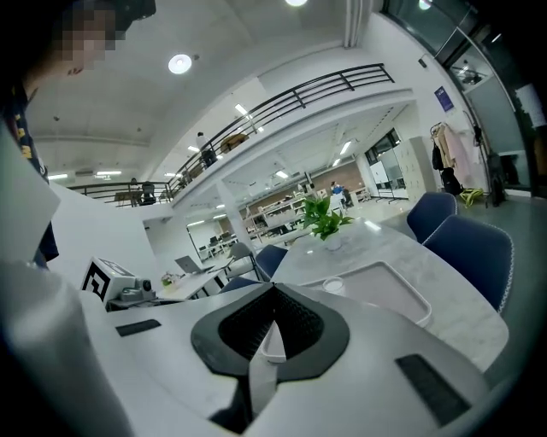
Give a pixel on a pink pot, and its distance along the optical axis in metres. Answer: pink pot not found
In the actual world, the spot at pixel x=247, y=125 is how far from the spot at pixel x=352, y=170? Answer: ~5.46 m
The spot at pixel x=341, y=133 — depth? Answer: ~2.93 m
